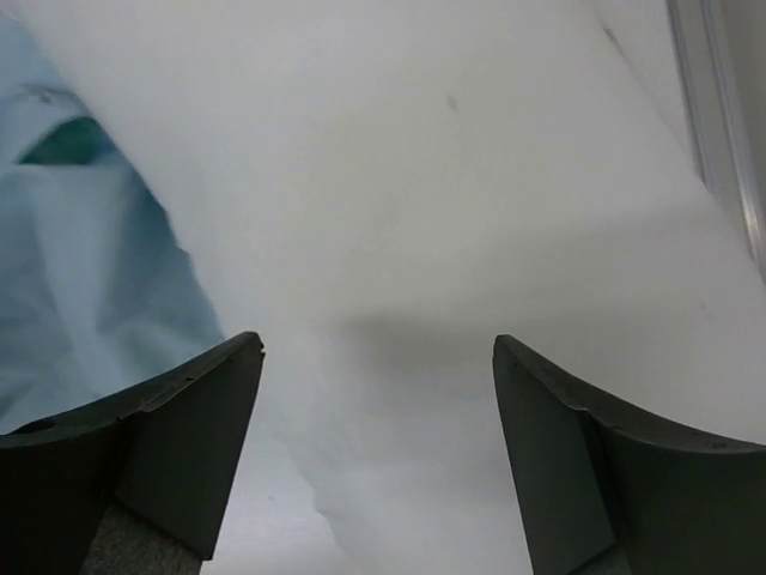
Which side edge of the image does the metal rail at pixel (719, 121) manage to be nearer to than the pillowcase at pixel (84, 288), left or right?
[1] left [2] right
[2] right

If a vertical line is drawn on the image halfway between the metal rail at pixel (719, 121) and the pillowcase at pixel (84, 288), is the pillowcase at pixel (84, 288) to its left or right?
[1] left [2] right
[1] left

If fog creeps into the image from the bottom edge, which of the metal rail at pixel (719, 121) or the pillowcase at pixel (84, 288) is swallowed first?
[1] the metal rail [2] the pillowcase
[2] the pillowcase

